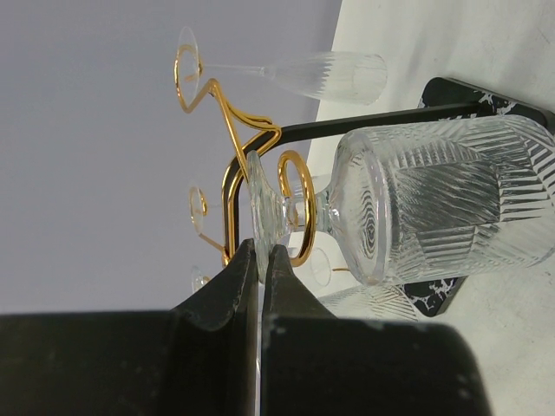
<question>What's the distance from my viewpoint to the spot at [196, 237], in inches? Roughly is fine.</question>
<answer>About 27 in from the camera.</answer>
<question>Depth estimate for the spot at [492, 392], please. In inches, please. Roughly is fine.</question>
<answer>Its depth is about 15 in.</answer>
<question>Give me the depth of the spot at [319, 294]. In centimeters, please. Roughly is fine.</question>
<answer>It's 69 cm away.</answer>
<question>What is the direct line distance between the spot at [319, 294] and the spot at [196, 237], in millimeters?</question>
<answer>I get 273 mm.</answer>
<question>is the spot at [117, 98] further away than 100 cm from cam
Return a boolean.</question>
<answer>false</answer>
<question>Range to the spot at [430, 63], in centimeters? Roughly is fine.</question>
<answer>Around 40 cm.</answer>
